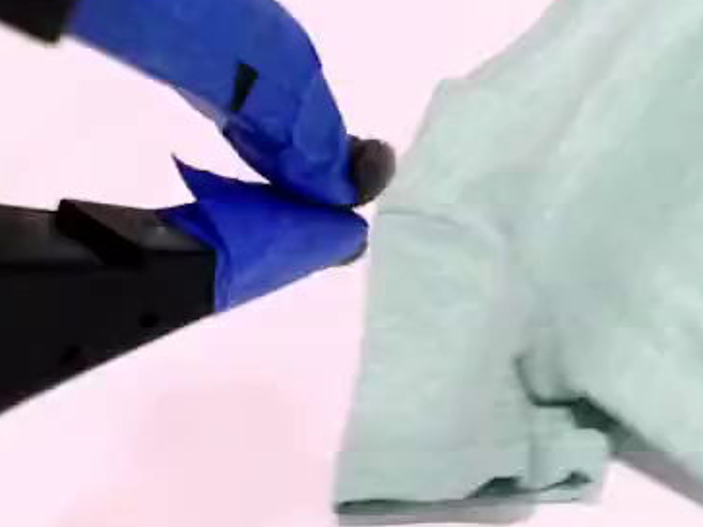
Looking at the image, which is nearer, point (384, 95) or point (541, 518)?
point (541, 518)

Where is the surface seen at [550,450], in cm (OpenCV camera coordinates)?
(4.3, 4.5, 17.8)

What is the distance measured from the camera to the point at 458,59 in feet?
0.885

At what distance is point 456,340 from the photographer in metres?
0.205

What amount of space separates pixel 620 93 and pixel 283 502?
14.3 cm

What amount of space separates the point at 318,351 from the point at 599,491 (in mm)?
87

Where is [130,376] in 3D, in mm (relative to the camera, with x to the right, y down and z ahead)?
(-65, 37, 257)

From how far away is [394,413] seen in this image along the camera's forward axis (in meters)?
0.202

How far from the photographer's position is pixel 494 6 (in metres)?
0.276

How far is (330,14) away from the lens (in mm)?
325

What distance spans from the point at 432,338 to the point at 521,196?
0.160 ft

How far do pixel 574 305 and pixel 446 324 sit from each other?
3.3 cm

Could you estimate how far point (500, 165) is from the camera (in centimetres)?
22.7

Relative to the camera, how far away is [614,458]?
0.171m

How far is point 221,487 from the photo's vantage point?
0.714 ft

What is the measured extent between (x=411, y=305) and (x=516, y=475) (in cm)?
5.8

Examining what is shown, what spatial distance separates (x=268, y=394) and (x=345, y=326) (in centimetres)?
2.8

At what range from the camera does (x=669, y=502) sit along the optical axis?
0.529 ft

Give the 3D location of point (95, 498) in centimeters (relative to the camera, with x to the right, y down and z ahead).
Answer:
(-6.8, 7.0, 23.7)

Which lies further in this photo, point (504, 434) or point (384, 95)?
point (384, 95)
